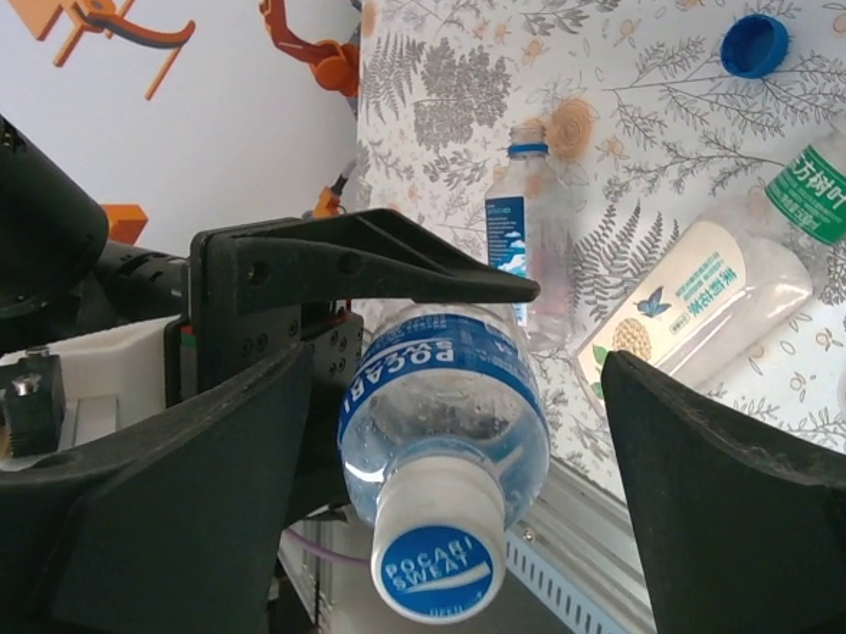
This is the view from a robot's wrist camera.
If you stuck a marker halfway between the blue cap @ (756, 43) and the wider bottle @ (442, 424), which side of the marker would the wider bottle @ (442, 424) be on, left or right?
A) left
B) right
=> A
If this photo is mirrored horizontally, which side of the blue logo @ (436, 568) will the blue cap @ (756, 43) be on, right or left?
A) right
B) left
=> B
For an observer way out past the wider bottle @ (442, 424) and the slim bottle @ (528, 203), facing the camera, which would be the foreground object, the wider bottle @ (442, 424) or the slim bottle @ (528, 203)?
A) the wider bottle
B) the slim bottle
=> B
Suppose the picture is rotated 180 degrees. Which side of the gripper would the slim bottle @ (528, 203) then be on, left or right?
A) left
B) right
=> A
